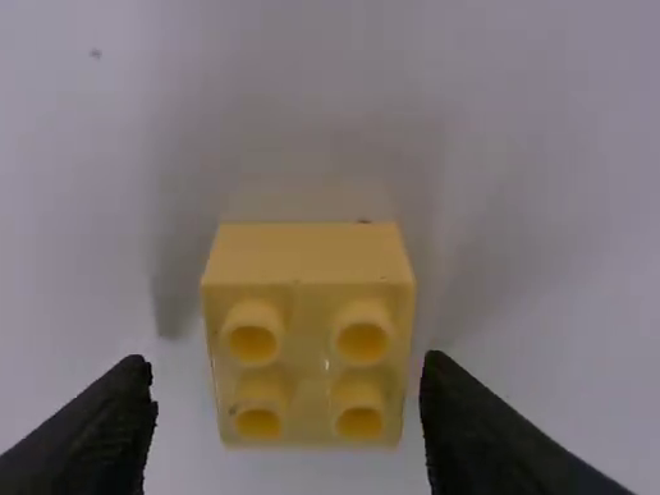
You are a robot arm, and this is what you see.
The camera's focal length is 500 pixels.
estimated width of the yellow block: 1.2 in
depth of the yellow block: 3.0 in
